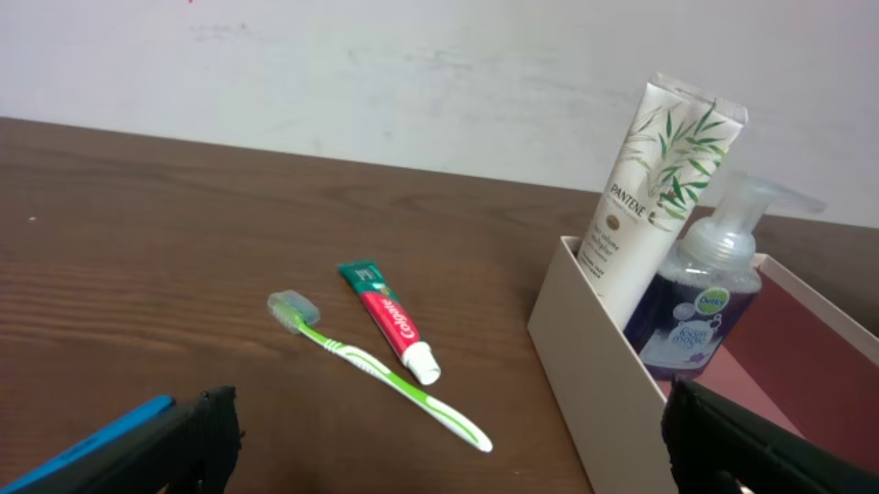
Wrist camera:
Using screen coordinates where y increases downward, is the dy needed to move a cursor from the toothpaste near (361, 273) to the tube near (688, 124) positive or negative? negative
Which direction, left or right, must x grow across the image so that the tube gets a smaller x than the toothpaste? left
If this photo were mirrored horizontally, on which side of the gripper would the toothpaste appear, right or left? right
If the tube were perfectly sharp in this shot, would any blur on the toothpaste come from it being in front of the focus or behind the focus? behind the focus
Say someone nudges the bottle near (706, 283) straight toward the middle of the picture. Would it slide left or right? left
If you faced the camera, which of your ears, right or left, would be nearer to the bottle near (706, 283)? left
